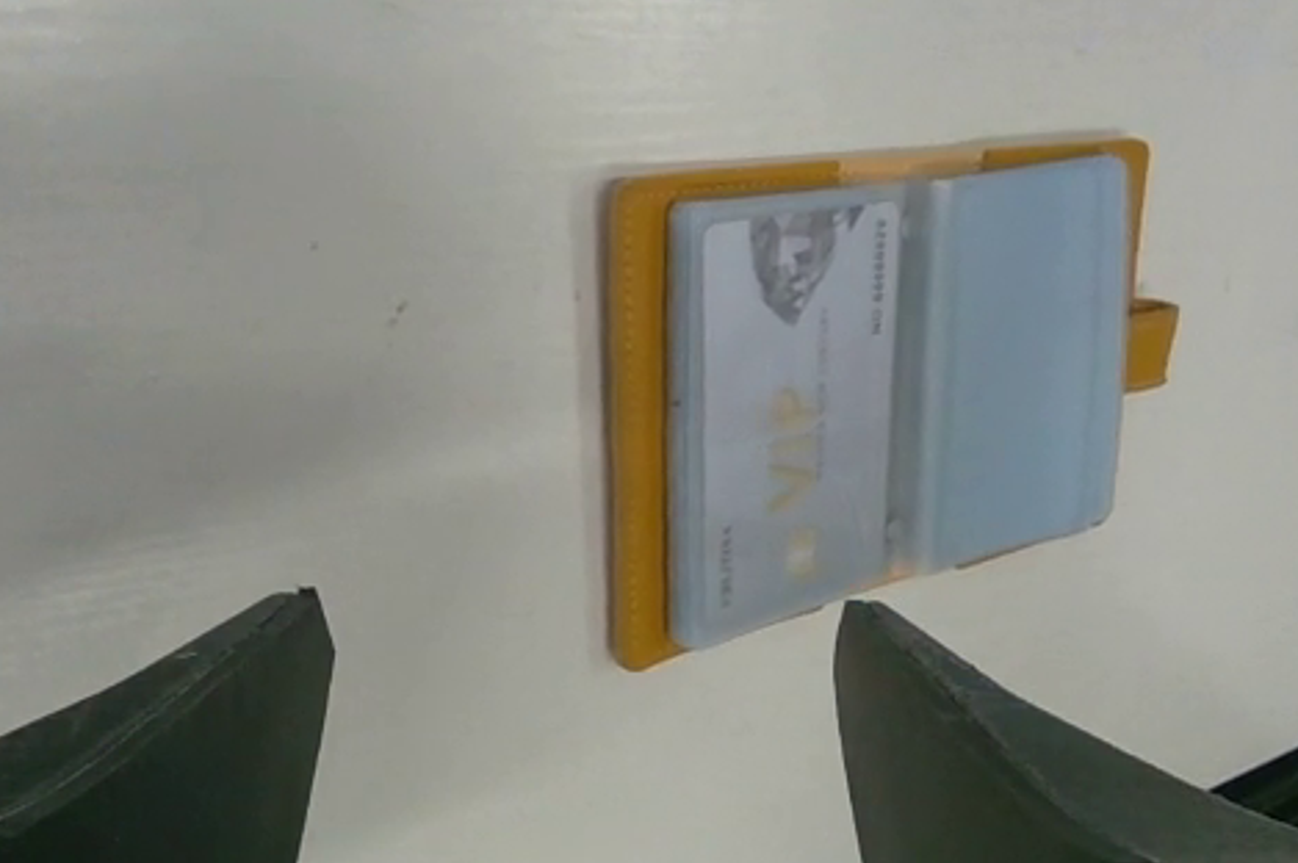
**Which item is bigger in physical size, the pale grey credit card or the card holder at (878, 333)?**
The card holder

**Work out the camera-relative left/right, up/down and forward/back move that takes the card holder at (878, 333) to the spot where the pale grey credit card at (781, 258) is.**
Left by 0.9 in, up by 0.5 in, back by 0.9 in

